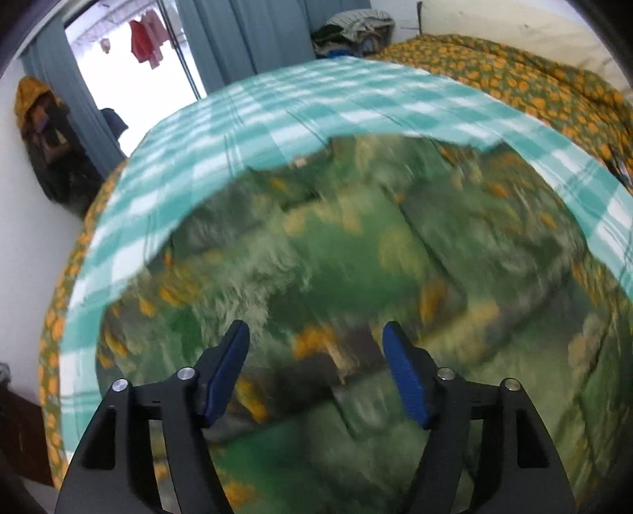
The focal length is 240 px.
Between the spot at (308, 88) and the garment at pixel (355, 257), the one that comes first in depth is the garment at pixel (355, 257).
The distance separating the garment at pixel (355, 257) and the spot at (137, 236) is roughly 401 millimetres.
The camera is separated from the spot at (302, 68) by 1028 millimetres.
